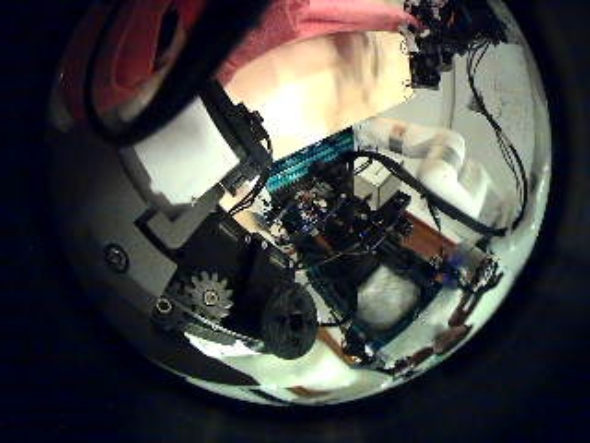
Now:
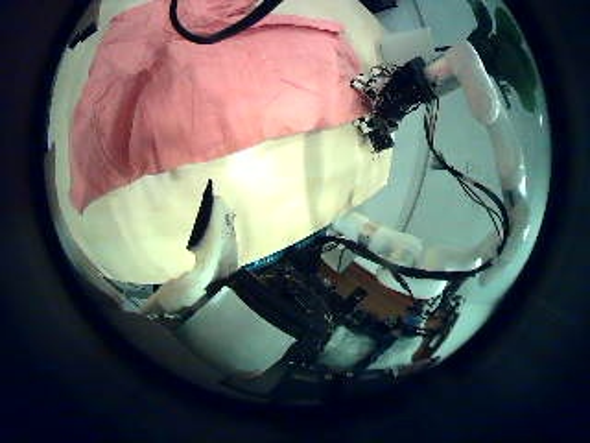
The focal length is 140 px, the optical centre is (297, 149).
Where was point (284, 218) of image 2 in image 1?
[294, 106]
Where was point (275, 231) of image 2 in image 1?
[287, 122]
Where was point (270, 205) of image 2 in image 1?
[273, 87]
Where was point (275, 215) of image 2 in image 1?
[282, 99]
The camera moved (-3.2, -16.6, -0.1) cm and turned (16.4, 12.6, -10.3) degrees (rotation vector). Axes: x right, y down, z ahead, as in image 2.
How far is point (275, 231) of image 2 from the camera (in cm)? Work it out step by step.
Same point in image 1: (287, 122)
Lens distortion: too large to triangulate
Depth by eye ~ 28.1 cm
